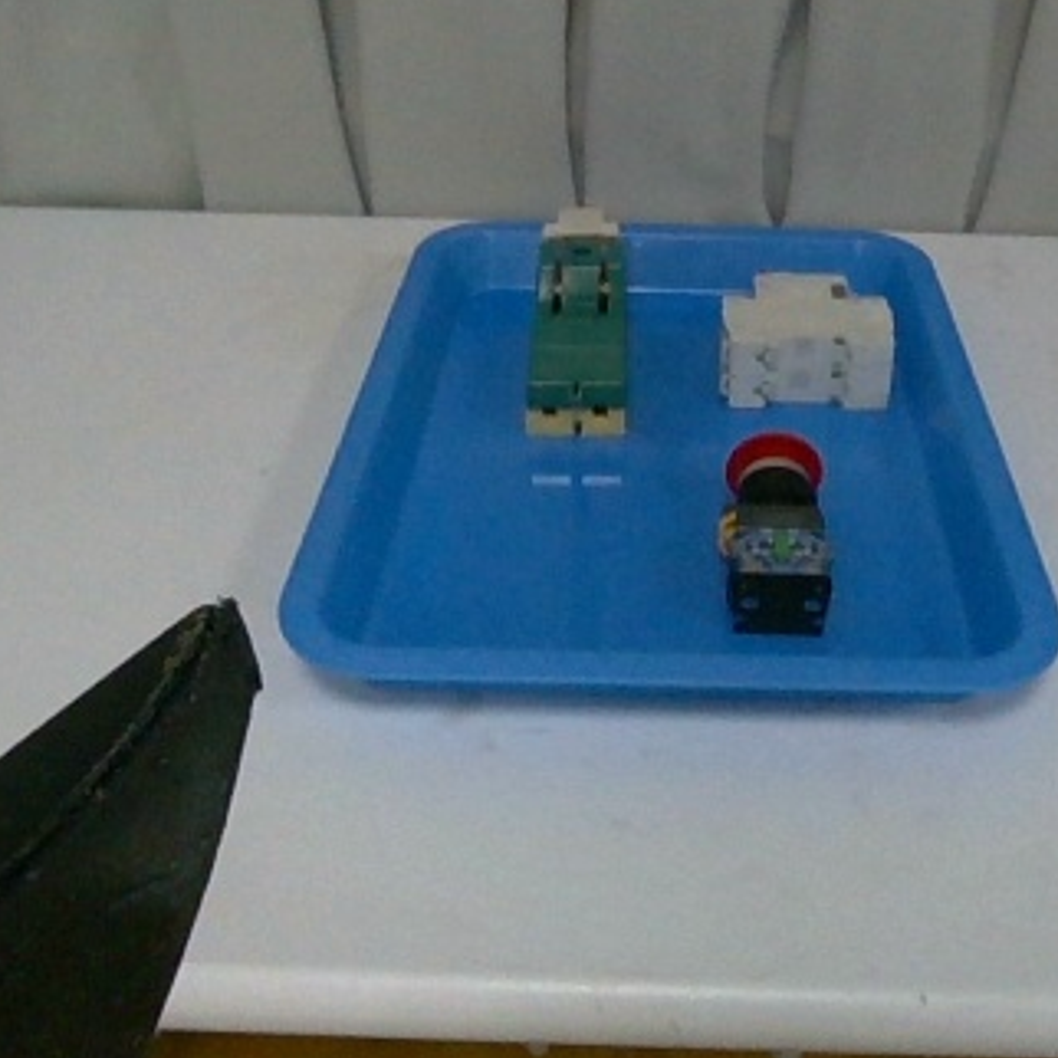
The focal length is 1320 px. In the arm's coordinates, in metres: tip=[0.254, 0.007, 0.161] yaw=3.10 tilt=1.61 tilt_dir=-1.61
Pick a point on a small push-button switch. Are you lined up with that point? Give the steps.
Small push-button switch: pixel (777, 527)
Where the gripper would land, going straight down: below the image
Error right in the image ≈ 0.045 m
Error up in the image ≈ 0.310 m
Image right, in the arm's axes = (cos(yaw), sin(yaw)) = (cos(3.10), sin(3.10)) = (-0.999, 0.042)
Image up, in the arm's axes = (-sin(yaw), cos(yaw)) = (-0.042, -0.999)
Move = error right × image right + error up × image up = 0.045 × (-0.999, 0.042) + 0.310 × (-0.042, -0.999) = (-0.058, -0.308) m
Goal = tip + move = (0.254, 0.007) + (-0.058, -0.308) = (0.196, -0.301) m
Distance to move = √((-0.058)² + (-0.308)²) = 0.313 m
Lined up (within 0.02 m)? 0.313 ≥ 0.02, so no
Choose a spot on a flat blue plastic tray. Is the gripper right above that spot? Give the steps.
Flat blue plastic tray: pixel (464, 583)
Where the gripper would land, going straight down: below the image
Error right in the image ≈ -0.070 m
Error up in the image ≈ 0.318 m
Image right, in the arm's axes = (cos(yaw), sin(yaw)) = (cos(3.10), sin(3.10)) = (-0.999, 0.042)
Image up, in the arm's axes = (-sin(yaw), cos(yaw)) = (-0.042, -0.999)
Move = error right × image right + error up × image up = -0.070 × (-0.999, 0.042) + 0.318 × (-0.042, -0.999) = (0.057, -0.321) m
Goal = tip + move = (0.254, 0.007) + (0.057, -0.321) = (0.311, -0.314) m
Distance to move = √(0.057² + (-0.321)²) = 0.326 m
Lined up (within 0.02 m)? 0.326 ≥ 0.02, so no
